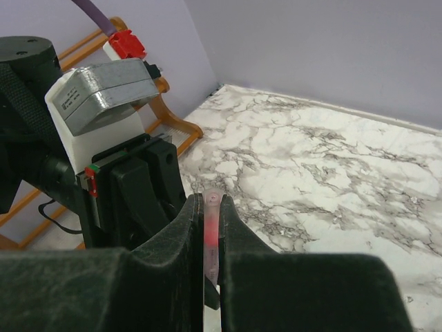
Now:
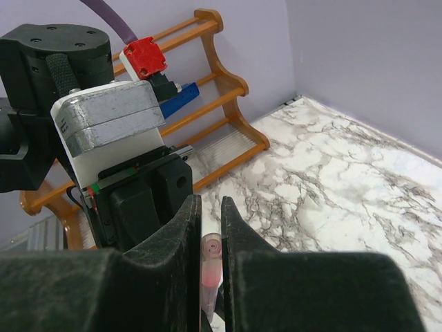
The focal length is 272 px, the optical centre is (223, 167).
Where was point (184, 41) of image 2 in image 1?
[93, 49]
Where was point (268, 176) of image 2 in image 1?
[208, 159]
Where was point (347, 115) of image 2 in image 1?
[265, 91]
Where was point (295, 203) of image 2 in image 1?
[236, 175]
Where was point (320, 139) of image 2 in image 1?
[246, 116]
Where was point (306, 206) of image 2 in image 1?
[245, 174]
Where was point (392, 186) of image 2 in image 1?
[311, 137]
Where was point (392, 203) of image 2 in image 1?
[314, 150]
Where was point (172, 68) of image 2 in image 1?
hidden
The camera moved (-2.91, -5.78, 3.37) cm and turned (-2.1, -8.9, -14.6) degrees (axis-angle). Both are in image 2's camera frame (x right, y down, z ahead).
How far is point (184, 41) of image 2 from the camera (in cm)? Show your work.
In image 1: (93, 49)
Lens distortion: small
With the camera's turn undone = (93, 49) rotated by (2.1, 8.9, 14.6) degrees = (173, 20)
Disparity in y = 20 − 41 = -21 px
Pixels from centre = 20 − 167 = -147 px
Depth = (focal length × move down − pixels from centre × move ahead) ÷ disparity = (272 × (-5.78) − (-147) × 3.37) ÷ (-21) = (-1572.16 − (-495.39)) ÷ (-21) = -1076.77 ÷ (-21) = 51.3 cm
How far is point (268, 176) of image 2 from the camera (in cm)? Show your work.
In image 1: (208, 159)
Lens distortion: small
With the camera's turn undone = (208, 159) rotated by (2.1, 8.9, 14.6) degrees = (254, 151)
Disparity in y = 151 − 176 = -25 px
Pixels from centre = 151 − 167 = -16 px
Depth = (focal length × move down − pixels from centre × move ahead) ÷ disparity = (272 × (-5.78) − (-16) × 3.37) ÷ (-25) = (-1572.16 − (-53.92)) ÷ (-25) = -1518.24 ÷ (-25) = 60.7 cm
